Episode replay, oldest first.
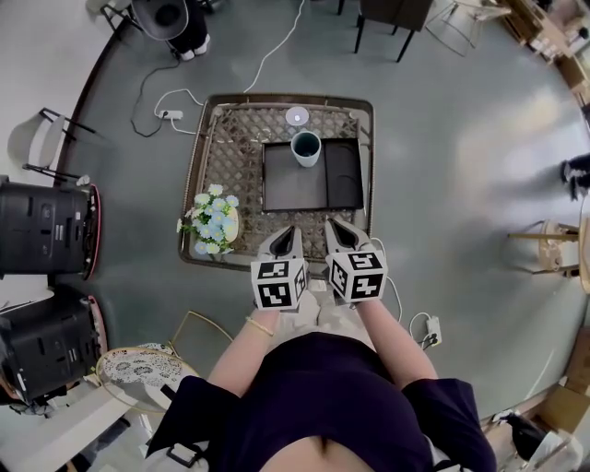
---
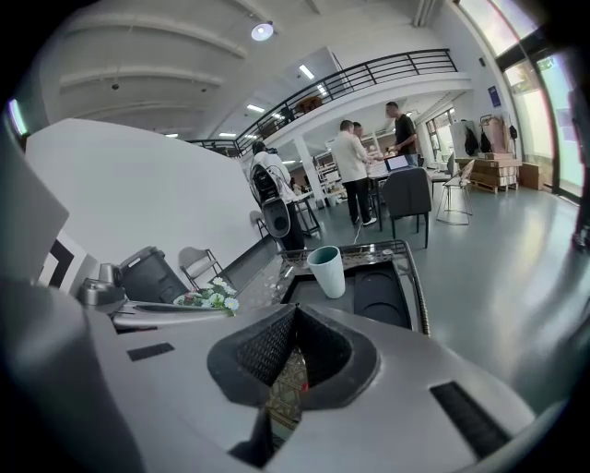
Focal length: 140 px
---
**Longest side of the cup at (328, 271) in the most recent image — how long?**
13 centimetres

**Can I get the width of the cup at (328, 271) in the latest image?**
7 centimetres

